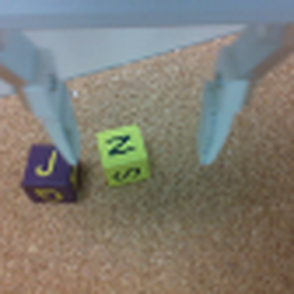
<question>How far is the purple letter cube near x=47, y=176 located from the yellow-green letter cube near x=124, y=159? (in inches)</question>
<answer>2.3 inches</answer>
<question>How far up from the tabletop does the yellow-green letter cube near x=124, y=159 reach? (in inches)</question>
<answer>1.3 inches</answer>
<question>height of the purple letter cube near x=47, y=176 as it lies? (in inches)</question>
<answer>1.4 inches</answer>
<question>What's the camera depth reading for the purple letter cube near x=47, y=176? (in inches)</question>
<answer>10.8 inches</answer>
